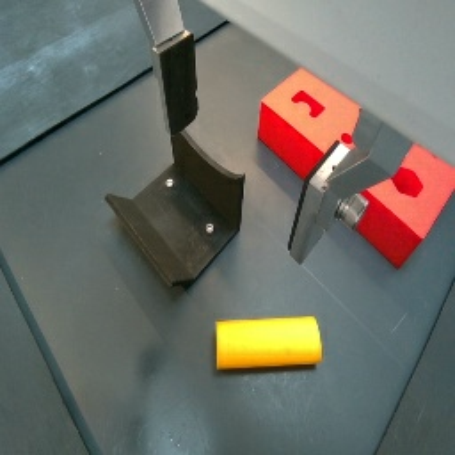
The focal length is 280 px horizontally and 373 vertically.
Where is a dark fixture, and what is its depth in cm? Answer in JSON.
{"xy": [178, 217], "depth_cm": 34.2}
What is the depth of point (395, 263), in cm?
32.2
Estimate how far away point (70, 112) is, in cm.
42.1
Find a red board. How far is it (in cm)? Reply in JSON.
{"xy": [311, 121], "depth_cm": 35.8}
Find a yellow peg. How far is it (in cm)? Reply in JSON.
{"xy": [269, 343], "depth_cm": 26.1}
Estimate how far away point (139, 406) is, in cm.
25.7
